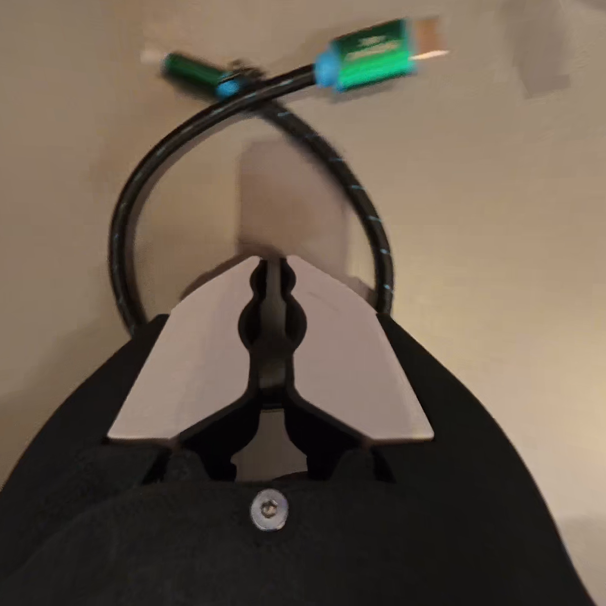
300 millimetres — is the spot at (442, 282) closer than that to the camera? Write 1 for yes and 0 for no.

1

What is the distance between the camera and the bench at (521, 271)? Use a full sentence.

The range from the camera to the bench at (521, 271) is 137 millimetres.

Tell me if the spot at (591, 336) is farther away than the spot at (383, 59). Write 1 for yes and 0 for no.

1

Is the spot at (574, 313) less than 200 millimetres from the camera? Write 1 for yes and 0 for no.

1

